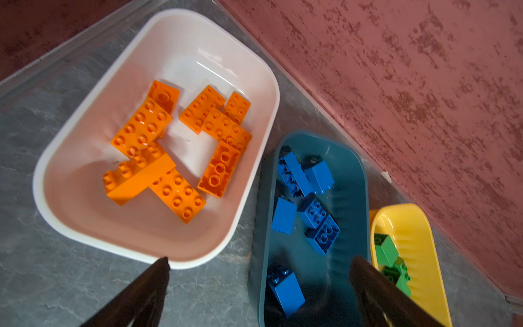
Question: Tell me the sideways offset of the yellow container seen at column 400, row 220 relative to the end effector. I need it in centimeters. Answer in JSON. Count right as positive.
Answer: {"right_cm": 28.1}

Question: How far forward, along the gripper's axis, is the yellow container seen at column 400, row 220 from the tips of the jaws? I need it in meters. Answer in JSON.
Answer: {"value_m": 0.210}

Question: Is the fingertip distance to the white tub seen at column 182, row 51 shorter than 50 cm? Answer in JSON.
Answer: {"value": true}

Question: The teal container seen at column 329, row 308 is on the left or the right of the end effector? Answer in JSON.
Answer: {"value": "right"}

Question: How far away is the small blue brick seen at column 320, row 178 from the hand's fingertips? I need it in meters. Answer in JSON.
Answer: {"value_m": 0.218}

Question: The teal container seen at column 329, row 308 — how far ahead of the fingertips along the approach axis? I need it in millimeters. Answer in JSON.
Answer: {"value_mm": 90}

